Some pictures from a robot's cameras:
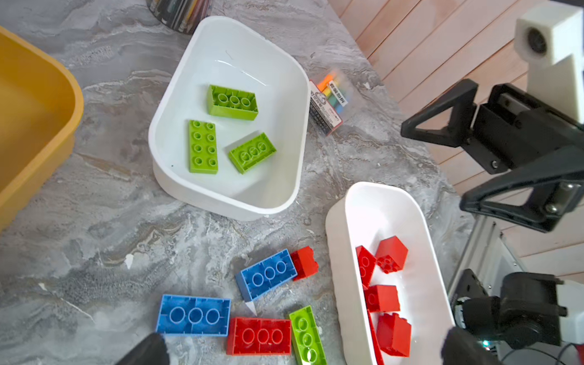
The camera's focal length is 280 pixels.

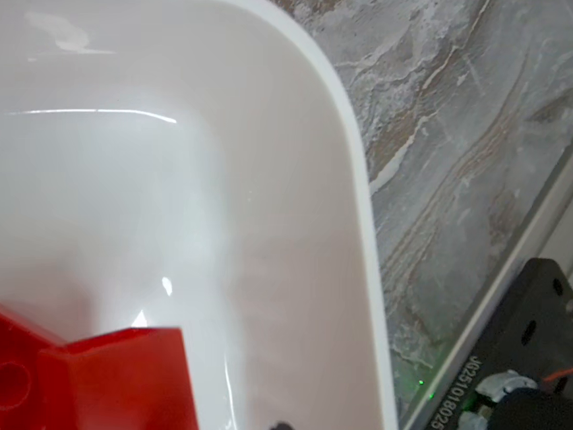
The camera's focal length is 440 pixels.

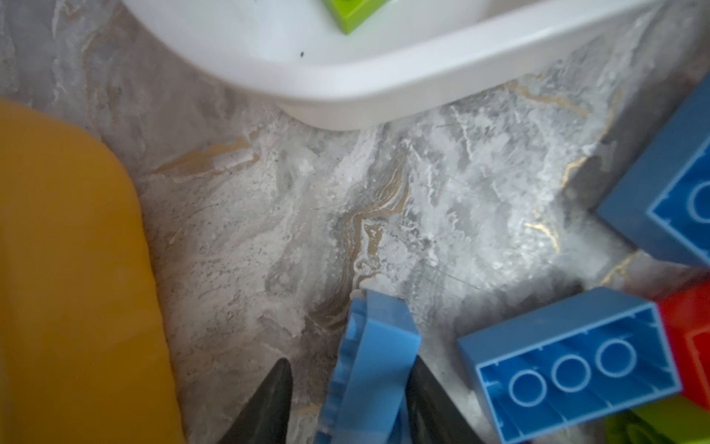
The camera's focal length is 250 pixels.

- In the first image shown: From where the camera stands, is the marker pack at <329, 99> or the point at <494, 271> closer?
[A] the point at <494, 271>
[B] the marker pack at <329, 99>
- B
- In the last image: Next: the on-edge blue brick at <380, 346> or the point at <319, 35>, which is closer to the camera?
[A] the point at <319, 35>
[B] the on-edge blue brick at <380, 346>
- B
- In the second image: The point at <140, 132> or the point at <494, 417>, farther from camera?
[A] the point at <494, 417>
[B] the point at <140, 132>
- A
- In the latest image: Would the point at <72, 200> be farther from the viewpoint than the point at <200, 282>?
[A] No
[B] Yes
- A
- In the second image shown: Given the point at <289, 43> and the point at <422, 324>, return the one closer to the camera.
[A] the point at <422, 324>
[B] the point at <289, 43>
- B
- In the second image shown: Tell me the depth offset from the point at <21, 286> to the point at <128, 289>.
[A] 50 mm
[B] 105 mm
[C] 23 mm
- C
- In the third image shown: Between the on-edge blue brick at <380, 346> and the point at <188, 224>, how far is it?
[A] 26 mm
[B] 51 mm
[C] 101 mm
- C
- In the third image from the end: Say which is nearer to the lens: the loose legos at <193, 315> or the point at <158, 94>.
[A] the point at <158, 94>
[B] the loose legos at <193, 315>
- B
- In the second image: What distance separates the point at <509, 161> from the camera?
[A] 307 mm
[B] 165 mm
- A
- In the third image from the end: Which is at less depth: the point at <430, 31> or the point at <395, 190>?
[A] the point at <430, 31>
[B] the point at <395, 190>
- B
